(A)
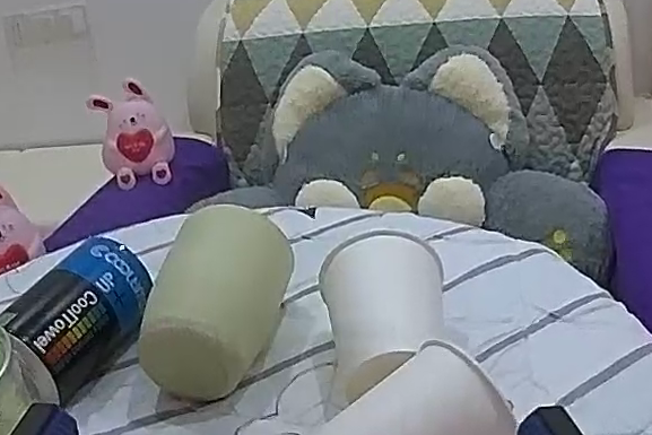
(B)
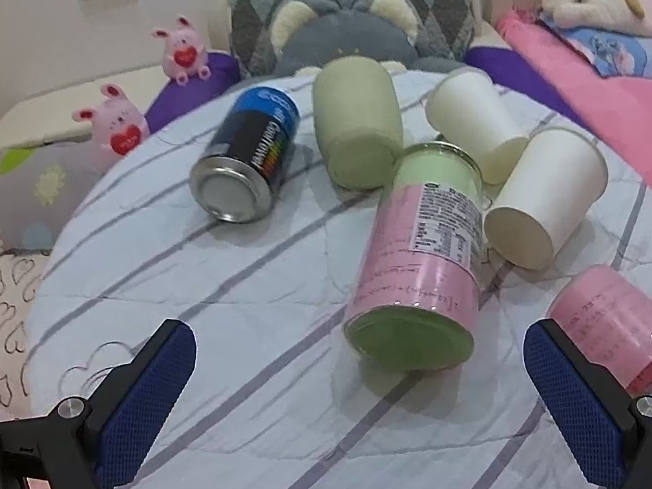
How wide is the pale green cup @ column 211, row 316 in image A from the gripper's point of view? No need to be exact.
7 cm
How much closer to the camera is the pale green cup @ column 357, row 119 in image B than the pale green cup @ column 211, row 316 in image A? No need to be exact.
7 cm
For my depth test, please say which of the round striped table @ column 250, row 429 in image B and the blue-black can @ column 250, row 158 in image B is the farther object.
The blue-black can
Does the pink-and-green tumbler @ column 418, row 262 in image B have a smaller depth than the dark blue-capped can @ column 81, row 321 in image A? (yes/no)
Yes
